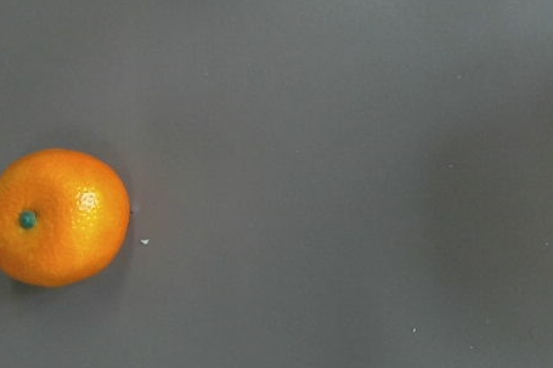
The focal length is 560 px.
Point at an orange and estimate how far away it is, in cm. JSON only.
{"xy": [55, 213], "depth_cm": 27.7}
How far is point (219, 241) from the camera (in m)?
0.324
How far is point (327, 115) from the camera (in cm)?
33.0
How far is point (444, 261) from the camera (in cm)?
31.5
